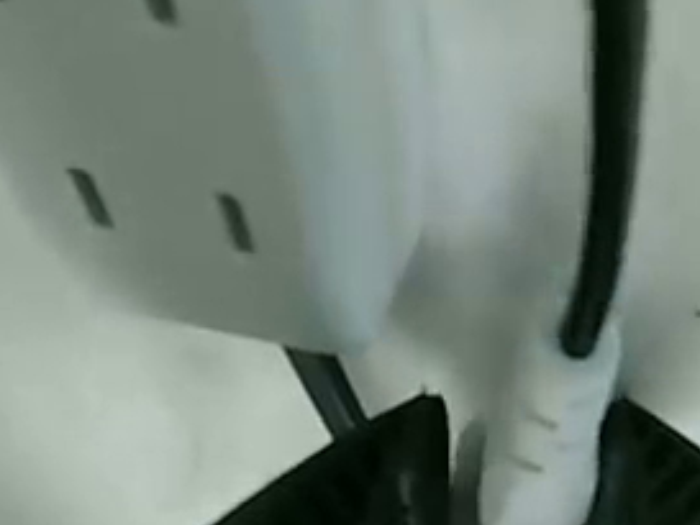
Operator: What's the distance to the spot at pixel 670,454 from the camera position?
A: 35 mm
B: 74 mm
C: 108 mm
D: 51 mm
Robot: C
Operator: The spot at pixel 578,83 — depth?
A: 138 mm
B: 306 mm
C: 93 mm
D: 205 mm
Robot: C
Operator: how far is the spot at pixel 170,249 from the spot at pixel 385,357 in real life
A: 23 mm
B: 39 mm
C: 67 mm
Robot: B
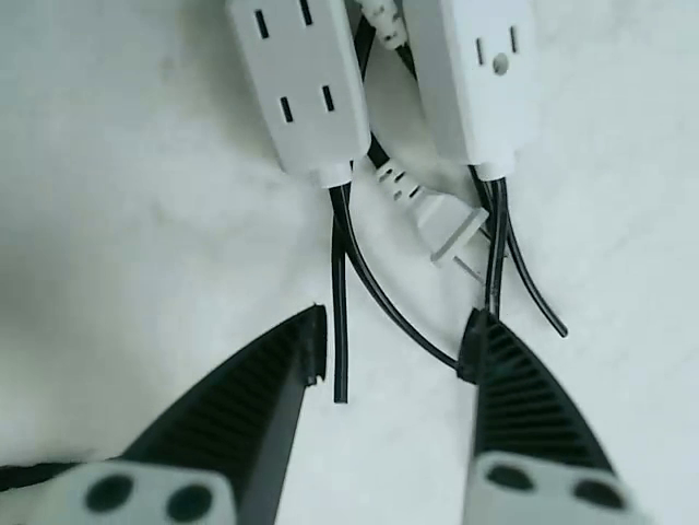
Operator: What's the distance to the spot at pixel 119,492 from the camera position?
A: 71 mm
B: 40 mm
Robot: A
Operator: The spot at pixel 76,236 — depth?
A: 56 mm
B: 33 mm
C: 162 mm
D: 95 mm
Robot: C
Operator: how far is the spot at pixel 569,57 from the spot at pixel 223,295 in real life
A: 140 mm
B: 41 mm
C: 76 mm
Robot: A
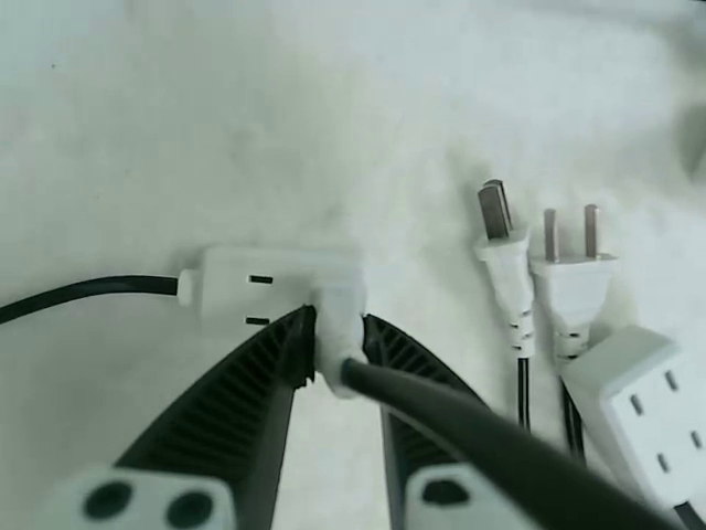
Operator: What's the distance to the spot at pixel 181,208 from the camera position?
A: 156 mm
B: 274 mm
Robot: A
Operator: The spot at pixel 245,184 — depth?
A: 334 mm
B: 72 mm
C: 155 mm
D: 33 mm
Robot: C
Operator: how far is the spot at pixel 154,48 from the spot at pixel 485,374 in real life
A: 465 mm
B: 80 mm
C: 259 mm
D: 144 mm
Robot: D
